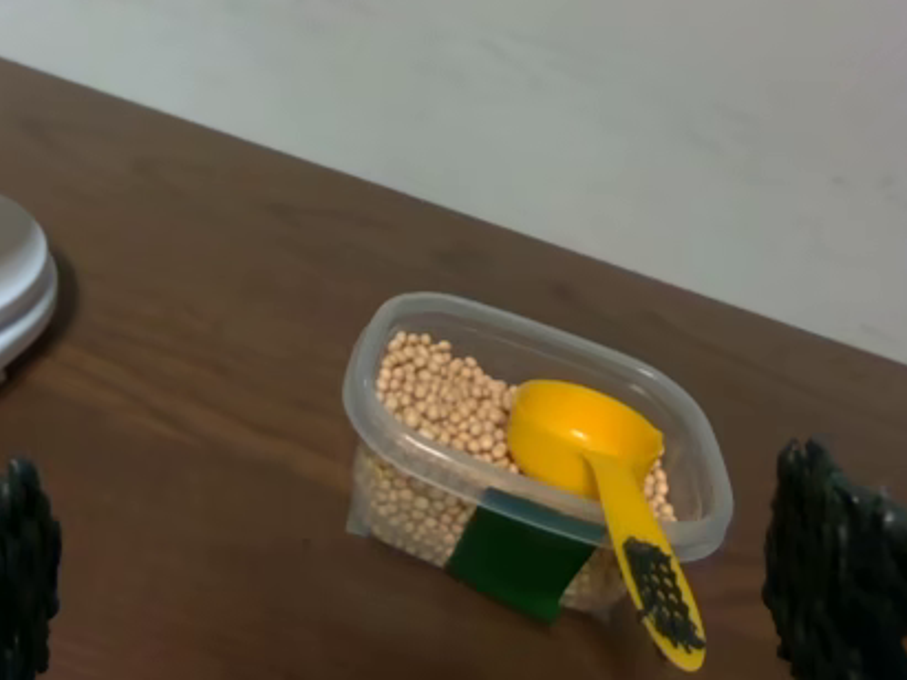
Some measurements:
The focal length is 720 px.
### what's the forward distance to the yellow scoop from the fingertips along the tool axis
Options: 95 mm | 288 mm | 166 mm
166 mm

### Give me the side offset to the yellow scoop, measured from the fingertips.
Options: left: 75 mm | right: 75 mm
right: 75 mm

